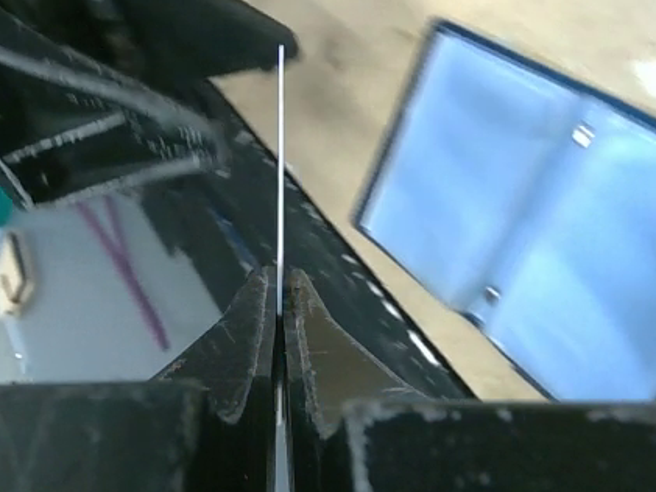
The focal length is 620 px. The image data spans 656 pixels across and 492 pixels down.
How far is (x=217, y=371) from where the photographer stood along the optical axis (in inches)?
3.34

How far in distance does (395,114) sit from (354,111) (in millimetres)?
26

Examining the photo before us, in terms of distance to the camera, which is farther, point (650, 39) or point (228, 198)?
point (228, 198)

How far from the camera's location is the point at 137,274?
1.591ft

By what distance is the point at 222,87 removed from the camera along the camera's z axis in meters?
0.38

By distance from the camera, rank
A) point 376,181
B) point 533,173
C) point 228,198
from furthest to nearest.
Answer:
1. point 228,198
2. point 376,181
3. point 533,173

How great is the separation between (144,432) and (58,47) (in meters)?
0.18

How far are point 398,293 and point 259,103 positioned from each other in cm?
14.3

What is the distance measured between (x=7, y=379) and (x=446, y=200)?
2.72 meters

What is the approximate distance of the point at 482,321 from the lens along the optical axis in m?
0.25

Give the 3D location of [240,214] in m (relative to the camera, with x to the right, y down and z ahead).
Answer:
(-0.054, -0.020, 0.373)

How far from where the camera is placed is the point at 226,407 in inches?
2.71

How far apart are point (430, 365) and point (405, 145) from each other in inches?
3.80

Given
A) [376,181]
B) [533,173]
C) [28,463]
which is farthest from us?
[376,181]

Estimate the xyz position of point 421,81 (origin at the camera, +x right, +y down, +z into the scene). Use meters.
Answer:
(0.038, -0.068, 0.253)

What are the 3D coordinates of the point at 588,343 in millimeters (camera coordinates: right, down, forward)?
(86, 32, 211)

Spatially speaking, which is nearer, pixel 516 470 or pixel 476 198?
pixel 516 470

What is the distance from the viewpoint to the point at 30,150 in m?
0.20

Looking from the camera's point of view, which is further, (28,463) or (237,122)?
(237,122)

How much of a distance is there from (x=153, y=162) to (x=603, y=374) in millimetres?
164

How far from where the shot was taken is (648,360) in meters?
0.20

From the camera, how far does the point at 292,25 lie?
32.4cm

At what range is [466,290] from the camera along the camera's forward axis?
0.25 meters
